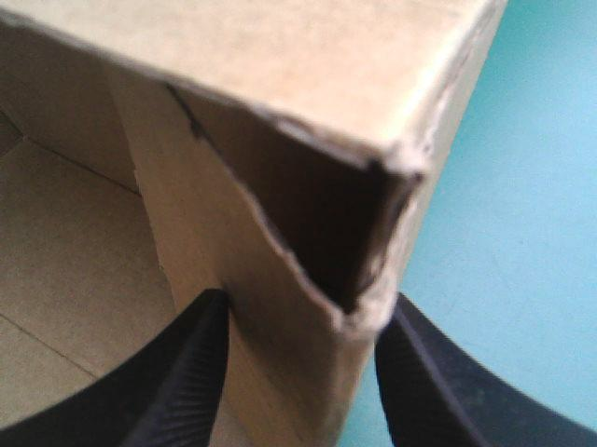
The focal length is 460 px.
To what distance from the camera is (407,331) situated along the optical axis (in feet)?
0.315

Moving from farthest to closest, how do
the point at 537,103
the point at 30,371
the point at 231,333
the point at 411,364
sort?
1. the point at 537,103
2. the point at 30,371
3. the point at 231,333
4. the point at 411,364

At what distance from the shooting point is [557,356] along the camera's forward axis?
234mm

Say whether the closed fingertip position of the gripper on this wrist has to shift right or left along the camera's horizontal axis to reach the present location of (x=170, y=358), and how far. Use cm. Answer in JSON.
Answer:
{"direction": "left", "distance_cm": 2.4}

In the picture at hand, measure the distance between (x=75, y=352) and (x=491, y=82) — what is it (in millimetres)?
317

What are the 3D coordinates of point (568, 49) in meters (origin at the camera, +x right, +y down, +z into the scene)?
(0.205, -0.116, 0.353)

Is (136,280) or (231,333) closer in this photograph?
(231,333)

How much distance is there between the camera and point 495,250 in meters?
0.265

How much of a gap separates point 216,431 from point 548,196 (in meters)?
0.230

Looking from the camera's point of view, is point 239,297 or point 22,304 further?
point 22,304

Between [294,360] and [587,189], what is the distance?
0.252m

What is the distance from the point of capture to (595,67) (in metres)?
0.341

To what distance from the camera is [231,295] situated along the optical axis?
0.413 ft

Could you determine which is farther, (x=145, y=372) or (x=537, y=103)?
(x=537, y=103)

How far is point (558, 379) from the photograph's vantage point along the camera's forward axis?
0.748 ft

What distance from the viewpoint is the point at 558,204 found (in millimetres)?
280

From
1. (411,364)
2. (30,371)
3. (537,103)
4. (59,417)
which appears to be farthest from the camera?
(537,103)

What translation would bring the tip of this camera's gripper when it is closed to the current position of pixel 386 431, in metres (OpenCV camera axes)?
(0.040, 0.075, 0.093)

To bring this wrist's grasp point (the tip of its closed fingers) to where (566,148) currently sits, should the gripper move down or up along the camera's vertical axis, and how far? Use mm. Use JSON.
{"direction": "up", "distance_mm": 67}

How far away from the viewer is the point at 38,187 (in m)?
0.292

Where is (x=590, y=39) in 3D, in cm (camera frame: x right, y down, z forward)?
(22.7, -12.6, 35.9)

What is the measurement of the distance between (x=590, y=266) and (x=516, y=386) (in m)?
0.084

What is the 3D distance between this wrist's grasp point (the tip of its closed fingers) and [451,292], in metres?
0.156

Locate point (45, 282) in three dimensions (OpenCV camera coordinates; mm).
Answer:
(-139, 45, 257)

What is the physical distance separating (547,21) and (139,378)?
1.347 ft

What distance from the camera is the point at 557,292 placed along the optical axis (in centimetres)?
25.1

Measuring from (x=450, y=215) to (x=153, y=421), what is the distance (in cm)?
24.3
